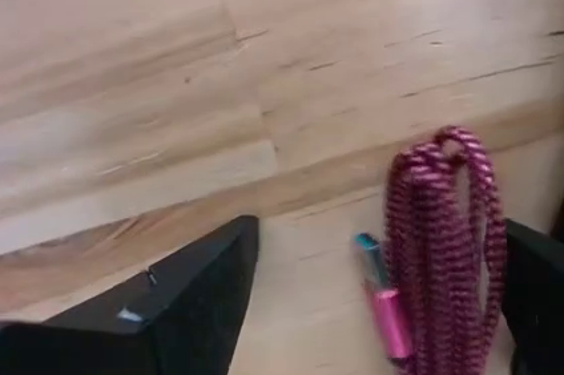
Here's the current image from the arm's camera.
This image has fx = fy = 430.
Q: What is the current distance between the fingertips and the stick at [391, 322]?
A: 0.022 m
